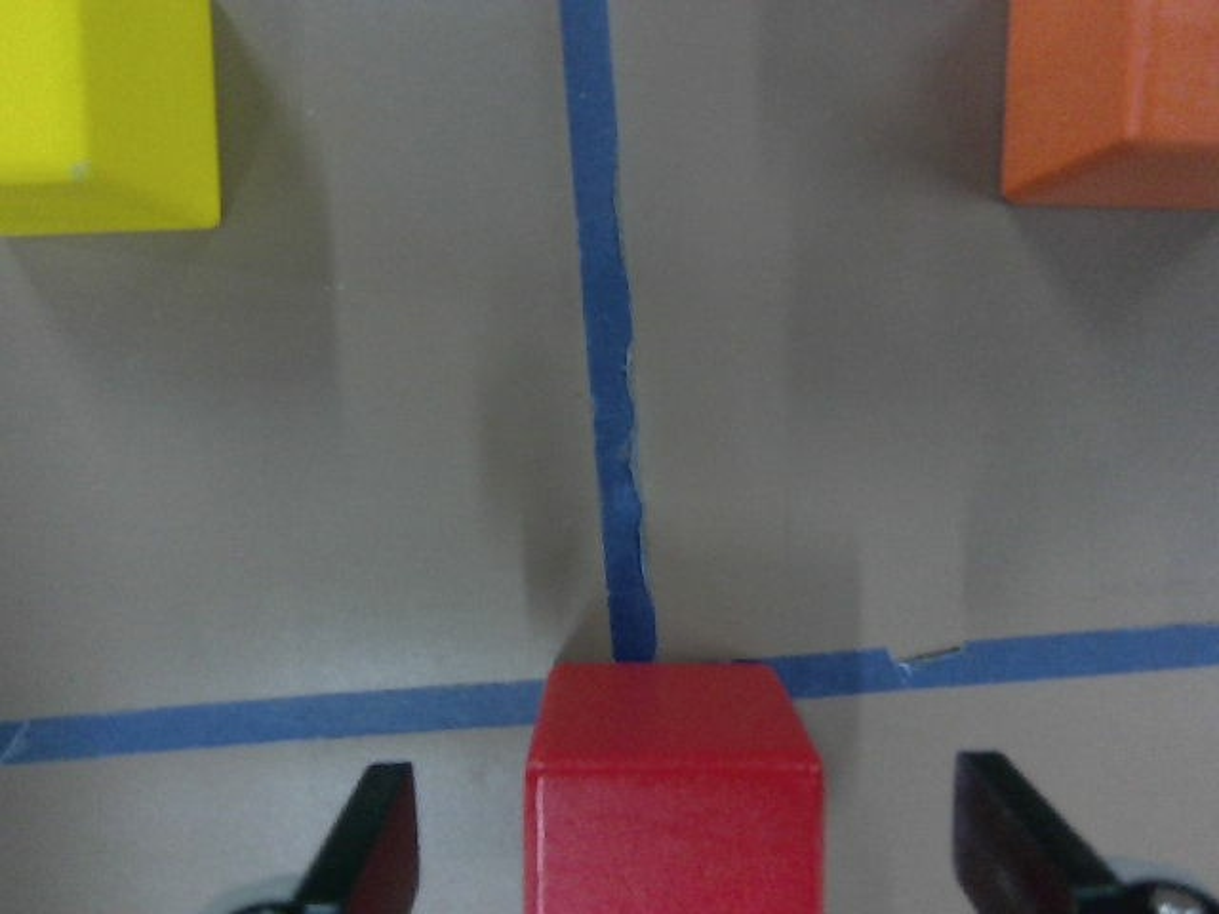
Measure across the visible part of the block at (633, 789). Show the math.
True span ≈ 4.8 cm
Edges: (526, 789), (821, 789)
Span in the image = 821 − 526 = 295 px
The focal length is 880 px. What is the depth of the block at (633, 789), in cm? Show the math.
Distance from the camera = focal length × true span / span in the image = 880 × 4.8 / 295 = 14.3 cm
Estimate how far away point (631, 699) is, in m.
0.170
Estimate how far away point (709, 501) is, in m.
0.188
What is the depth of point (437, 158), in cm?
18.2
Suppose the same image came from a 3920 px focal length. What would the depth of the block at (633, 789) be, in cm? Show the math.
Distance from the camera = focal length × true span / span in the image = 3920 × 4.8 / 295 = 63.8 cm
